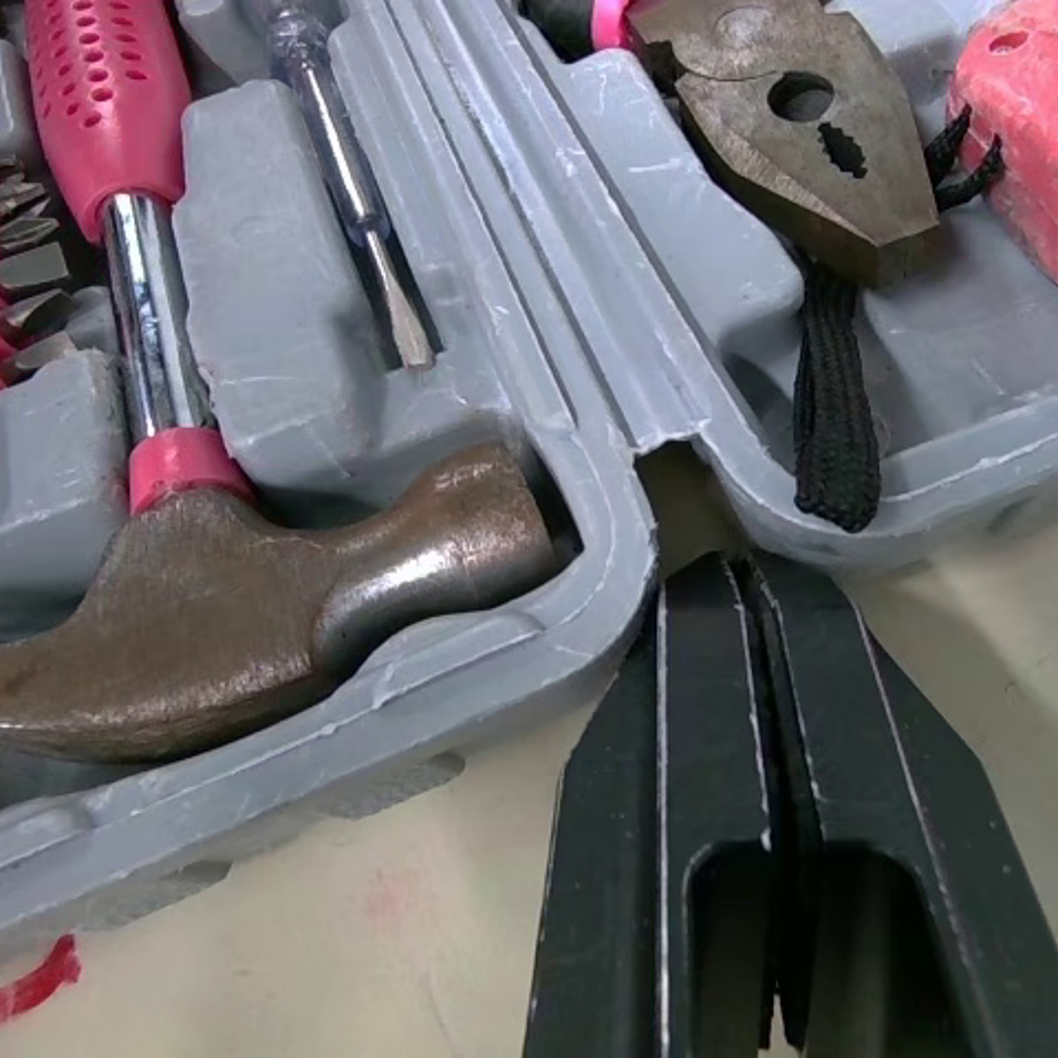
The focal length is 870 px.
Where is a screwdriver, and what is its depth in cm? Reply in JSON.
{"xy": [344, 155], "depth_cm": 12.0}
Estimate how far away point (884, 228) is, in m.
0.101
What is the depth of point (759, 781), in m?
0.061
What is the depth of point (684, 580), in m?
0.087
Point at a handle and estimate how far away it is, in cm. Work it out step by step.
Position in the image: (104, 56)
Opposite edges: (37, 123), (184, 110)
Apparent size = sqrt((184 - 37)^2 + (123 - 110)^2) = 148 px
Physical size: about 2.0 cm
Depth = focal length * physical size / apparent size = 870 * 2.0 / 148 = 11.8 cm
